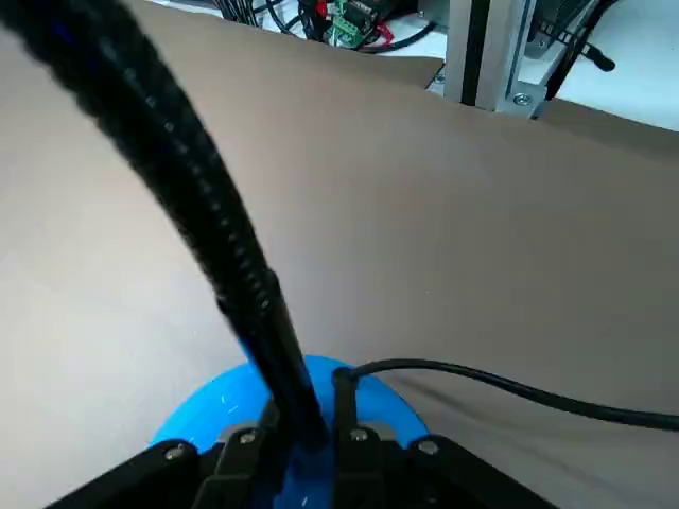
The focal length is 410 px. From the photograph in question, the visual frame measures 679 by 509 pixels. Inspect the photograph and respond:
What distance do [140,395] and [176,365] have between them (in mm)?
22

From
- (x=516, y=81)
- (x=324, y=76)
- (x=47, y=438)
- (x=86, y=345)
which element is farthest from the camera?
(x=324, y=76)

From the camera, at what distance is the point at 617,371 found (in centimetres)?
18.5

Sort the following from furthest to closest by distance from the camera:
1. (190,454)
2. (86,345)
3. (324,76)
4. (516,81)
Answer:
1. (324,76)
2. (516,81)
3. (86,345)
4. (190,454)

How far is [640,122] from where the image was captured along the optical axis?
0.265 metres

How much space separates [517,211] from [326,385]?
152 millimetres

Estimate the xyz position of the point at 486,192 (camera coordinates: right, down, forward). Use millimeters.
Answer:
(89, -39, 251)

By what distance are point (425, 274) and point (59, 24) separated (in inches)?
8.01

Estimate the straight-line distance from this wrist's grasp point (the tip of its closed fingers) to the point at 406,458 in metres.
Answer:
0.058

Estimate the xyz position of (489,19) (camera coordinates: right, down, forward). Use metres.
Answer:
(0.087, -0.139, 0.239)

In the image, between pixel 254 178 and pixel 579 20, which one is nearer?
pixel 254 178

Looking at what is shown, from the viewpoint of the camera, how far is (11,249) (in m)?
0.283

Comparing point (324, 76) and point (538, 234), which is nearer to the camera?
point (538, 234)

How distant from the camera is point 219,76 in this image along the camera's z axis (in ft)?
1.190

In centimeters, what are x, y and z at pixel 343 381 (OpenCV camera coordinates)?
(0.1, 4.6, 15.1)

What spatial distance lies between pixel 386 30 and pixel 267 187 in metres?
0.212

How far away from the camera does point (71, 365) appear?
22.7 cm

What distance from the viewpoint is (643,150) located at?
25.1cm

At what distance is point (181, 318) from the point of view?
23.3cm

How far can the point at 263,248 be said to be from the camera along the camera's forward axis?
25.3cm

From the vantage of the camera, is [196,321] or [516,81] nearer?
[196,321]

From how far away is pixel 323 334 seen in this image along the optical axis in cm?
21.6

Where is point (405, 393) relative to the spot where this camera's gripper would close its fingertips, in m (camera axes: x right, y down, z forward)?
(0.039, 0.011, 0.038)

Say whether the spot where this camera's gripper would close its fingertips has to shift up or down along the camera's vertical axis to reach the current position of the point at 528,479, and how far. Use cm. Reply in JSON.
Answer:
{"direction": "down", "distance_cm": 3.8}

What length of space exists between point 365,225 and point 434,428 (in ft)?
0.395

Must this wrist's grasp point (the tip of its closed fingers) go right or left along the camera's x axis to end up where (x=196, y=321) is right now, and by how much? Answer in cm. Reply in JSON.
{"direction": "left", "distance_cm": 7.3}

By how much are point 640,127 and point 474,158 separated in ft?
0.350
